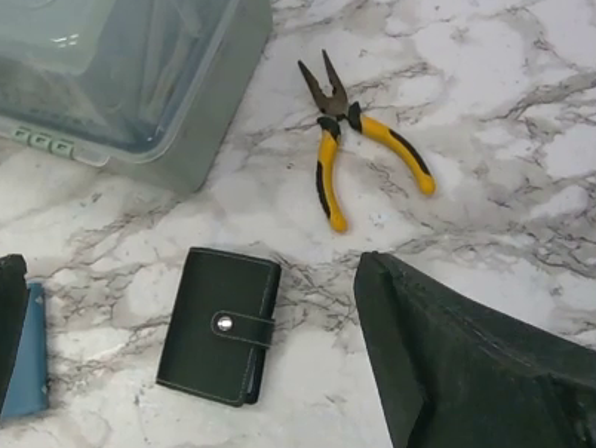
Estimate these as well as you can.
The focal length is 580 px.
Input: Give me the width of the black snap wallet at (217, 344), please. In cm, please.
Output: approx. 7.6 cm
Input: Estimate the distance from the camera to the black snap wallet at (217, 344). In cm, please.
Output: approx. 41.3 cm
